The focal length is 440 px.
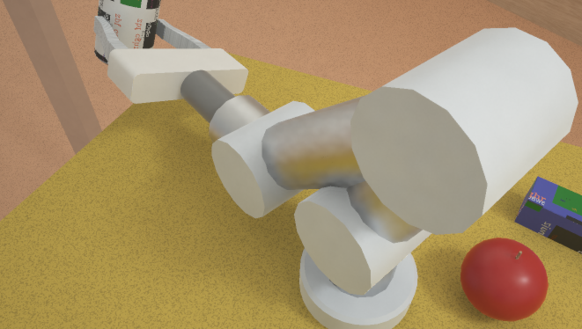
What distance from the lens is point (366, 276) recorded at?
12.63 inches

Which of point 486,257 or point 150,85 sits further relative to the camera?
point 150,85

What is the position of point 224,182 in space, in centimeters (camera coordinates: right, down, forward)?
(-6.8, 1.9, 46.0)

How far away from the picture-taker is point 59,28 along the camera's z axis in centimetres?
120.4

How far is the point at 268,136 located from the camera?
397 mm

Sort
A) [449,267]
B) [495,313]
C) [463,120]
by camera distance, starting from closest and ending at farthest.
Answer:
1. [463,120]
2. [495,313]
3. [449,267]

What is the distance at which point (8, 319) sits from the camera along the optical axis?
42.3 cm

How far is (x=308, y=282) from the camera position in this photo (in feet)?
1.344

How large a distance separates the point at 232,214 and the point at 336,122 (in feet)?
0.801

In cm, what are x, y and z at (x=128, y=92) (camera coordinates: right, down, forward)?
(-17.4, -7.7, 48.0)

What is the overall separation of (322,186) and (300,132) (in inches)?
1.86

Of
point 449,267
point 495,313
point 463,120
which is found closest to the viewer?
point 463,120

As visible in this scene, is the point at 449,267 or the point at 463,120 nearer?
the point at 463,120

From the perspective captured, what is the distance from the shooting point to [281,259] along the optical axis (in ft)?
1.534

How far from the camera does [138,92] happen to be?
48.0 cm

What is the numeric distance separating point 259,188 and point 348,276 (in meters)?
0.112

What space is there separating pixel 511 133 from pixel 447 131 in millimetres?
33

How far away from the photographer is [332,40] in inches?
99.60

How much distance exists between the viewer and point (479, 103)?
0.198 m

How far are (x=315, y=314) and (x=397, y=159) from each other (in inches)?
9.13

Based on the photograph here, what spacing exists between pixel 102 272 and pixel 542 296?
0.420 metres

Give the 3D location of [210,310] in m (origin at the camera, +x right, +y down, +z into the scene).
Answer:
(-0.076, 0.139, 0.429)

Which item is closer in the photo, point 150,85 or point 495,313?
point 495,313
